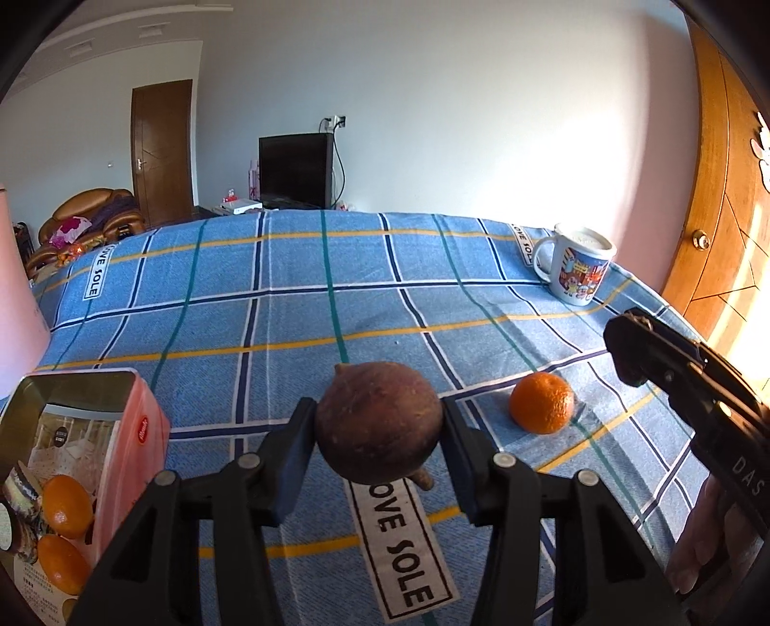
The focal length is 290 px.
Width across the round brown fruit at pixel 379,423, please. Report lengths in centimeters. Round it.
4 cm
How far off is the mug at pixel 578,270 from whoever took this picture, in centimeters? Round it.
32 cm
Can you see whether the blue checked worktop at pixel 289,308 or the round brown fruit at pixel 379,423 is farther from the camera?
the blue checked worktop
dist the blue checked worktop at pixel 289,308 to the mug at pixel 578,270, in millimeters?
359 mm
